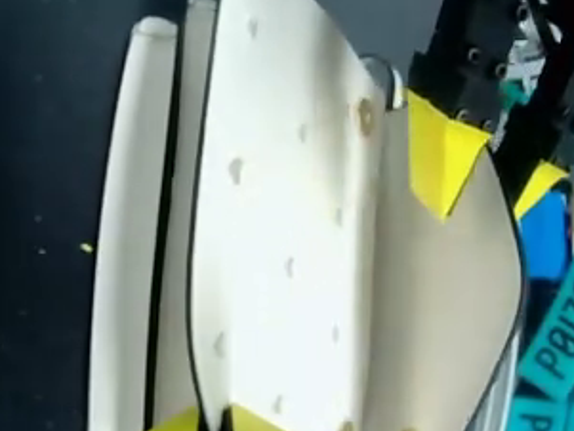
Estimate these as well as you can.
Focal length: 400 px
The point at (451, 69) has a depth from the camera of 11.0 cm.
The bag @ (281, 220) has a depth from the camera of 13.3 cm.
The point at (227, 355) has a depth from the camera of 10.8 cm.
